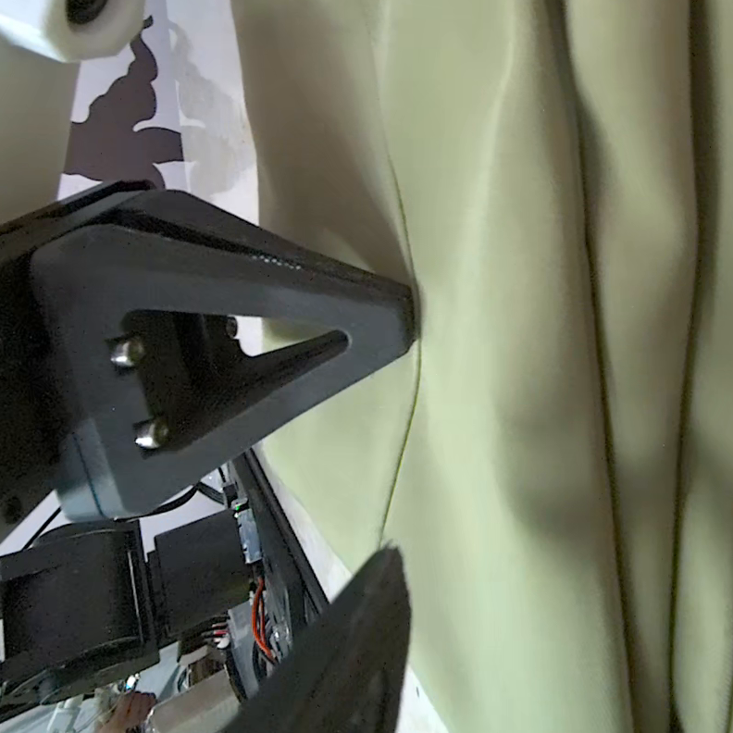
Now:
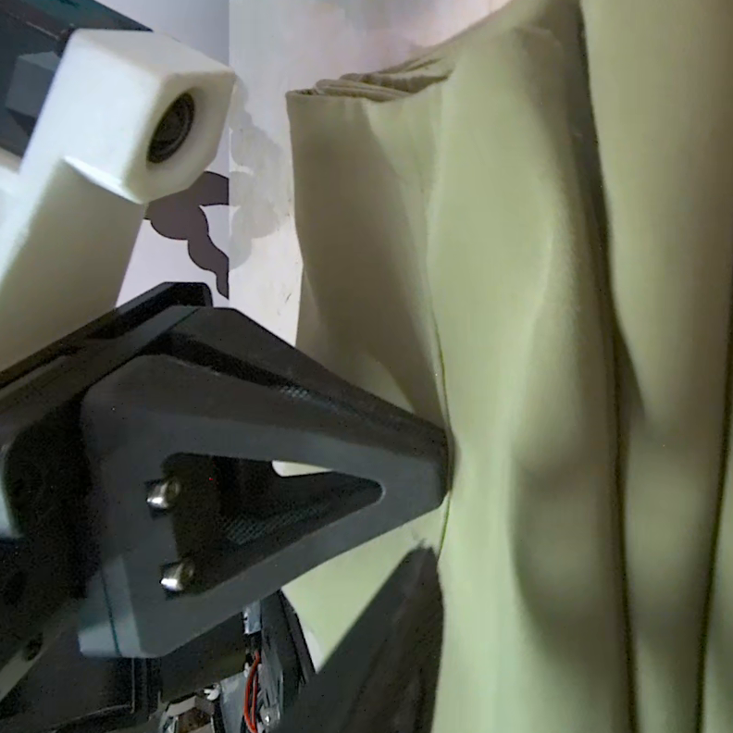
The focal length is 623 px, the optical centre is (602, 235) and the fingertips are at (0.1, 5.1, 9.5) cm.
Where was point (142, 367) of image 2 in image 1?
[90, 233]
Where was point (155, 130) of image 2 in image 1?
out of view
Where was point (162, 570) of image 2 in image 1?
[135, 429]
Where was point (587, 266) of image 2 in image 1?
[547, 36]
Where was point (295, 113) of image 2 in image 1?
out of view
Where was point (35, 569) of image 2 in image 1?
[4, 425]
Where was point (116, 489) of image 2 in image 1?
[76, 348]
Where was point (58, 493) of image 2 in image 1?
[17, 349]
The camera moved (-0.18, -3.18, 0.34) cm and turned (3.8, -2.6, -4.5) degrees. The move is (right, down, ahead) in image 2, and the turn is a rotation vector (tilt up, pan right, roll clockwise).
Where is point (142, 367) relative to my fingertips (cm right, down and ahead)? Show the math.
Same point in image 1: (90, 233)
Lens distortion: small
With the camera's turn undone = (90, 233) rotated by (-3.8, 2.6, 4.5) degrees = (136, 236)
Disparity in y = 236 - 367 = -131 px
Pixels from centre = 236 - 235 = 1 px
Depth = (focal length · move down - pixels from centre · move ahead) / disparity = (623 · (-3.18) - 1 · 0.34) / (-131) = (-1981.14 - 0.34) / (-131) = -1981.48 / (-131) = 15.1 cm
Right of the camera ≈ -11.1 cm
Down from the camera ≈ 3.0 cm
Offset = (right, down, depth) - fingertips = (-11.1, 3.0, 15.1) - (0.1, 5.1, 9.5) = (-11.2, -2.1, 5.6) cm
Between the fingers? no
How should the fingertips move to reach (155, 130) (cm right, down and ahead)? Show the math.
Same point in image 1: out of view, so can't triangulate
Depth ≈ 14.5 cm
Right of the camera = (x - centre x) · depth / focal length = (155 - 602) · 14.5 / 623 = -10.4 cm
Down from the camera = (y - centre y) · depth / focal length = (130 - 235) · 14.5 / 623 = -2.4 cm
Offset = (right, down, depth) - fingertips = (-10.4, -2.4, 14.5) - (0.1, 5.1, 9.5) = (-10.5, -7.5, 5.0) cm
Between the fingers? no
